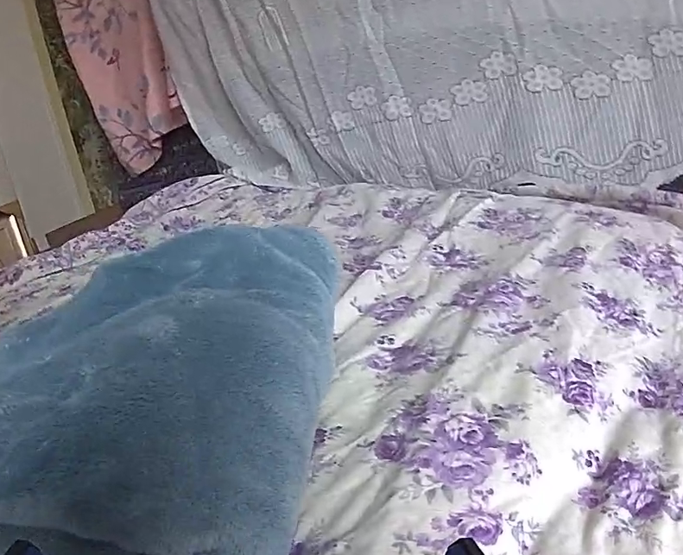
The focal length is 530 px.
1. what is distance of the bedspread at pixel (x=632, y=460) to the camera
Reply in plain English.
That's 22.6 centimetres.
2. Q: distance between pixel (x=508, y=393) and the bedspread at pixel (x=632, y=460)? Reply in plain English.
7.8 centimetres
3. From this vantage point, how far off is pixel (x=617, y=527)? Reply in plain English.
It's roughly 18.7 centimetres from the lens.
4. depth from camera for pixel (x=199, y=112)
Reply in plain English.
Somewhere near 105.9 centimetres.
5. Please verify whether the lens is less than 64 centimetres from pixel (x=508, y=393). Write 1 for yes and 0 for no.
1
